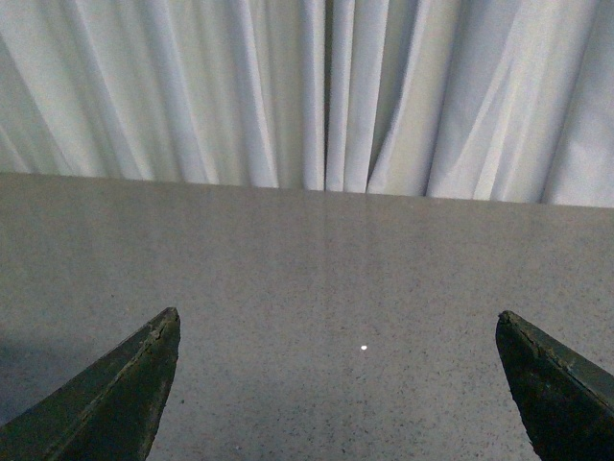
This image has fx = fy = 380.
pixel (351, 52) camera range ... 53.7 centimetres
farther one between pixel (73, 171) and pixel (239, 343) ... pixel (73, 171)
dist pixel (320, 127) to pixel (73, 171) ... 52.6 centimetres
est. distance pixel (239, 343) to pixel (351, 52) ... 41.8 centimetres
depth reading for pixel (54, 175) ... 78.8 centimetres
